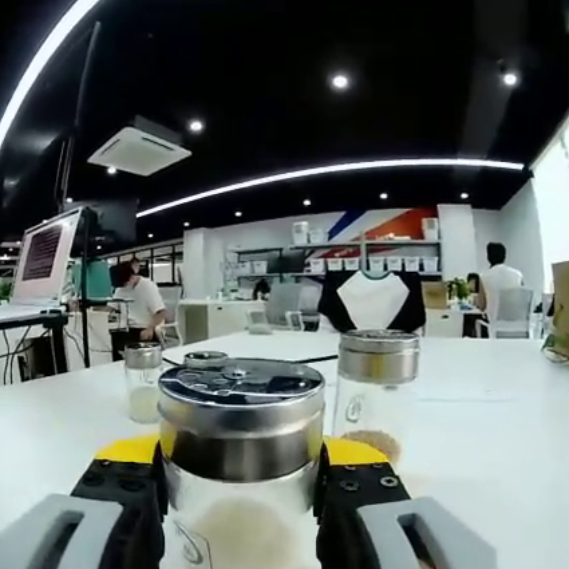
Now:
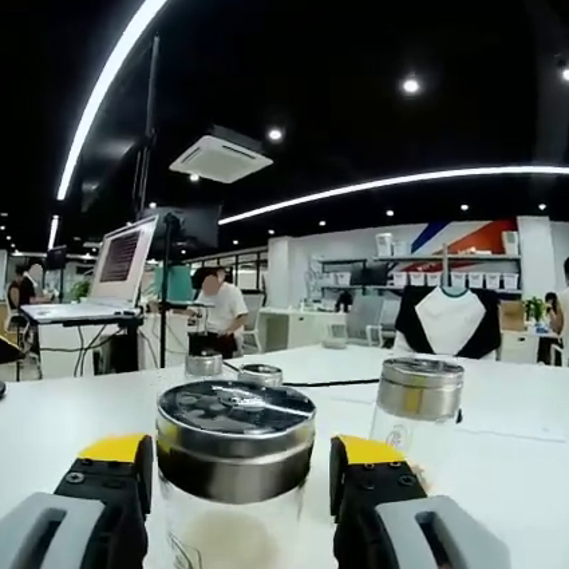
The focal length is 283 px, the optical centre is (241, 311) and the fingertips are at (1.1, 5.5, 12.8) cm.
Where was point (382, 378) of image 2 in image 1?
[341, 349]
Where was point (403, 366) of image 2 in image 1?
[360, 336]
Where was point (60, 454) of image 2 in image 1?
[13, 472]
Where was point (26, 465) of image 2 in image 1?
out of view
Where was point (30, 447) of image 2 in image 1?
out of view
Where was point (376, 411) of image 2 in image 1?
[339, 381]
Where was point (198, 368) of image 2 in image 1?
[138, 361]
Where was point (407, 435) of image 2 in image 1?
[367, 403]
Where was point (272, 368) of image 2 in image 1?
[218, 353]
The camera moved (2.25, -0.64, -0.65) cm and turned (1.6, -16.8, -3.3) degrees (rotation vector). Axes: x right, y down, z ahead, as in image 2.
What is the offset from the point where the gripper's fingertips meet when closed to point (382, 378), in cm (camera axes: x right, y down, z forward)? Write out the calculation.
Match in image 1: (341, 349)
Lens distortion: too large to triangulate
Estimated depth ≈ 14.3 cm
Right of the camera ≈ 8.0 cm
Down from the camera ≈ 3.8 cm
Offset = (right, down, depth) − fingertips = (8.0, 3.8, 14.3) − (1.1, 5.5, 12.8) = (6.9, -1.7, 1.5) cm
Between the fingers? no
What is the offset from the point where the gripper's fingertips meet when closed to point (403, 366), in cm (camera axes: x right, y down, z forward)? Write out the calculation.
Match in image 1: (360, 336)
Lens distortion: too large to triangulate
Estimated depth ≈ 13.9 cm
Right of the camera ≈ 9.2 cm
Down from the camera ≈ 3.1 cm
Offset = (right, down, depth) − fingertips = (9.2, 3.1, 13.9) − (1.1, 5.5, 12.8) = (8.1, -2.4, 1.1) cm
Between the fingers? no
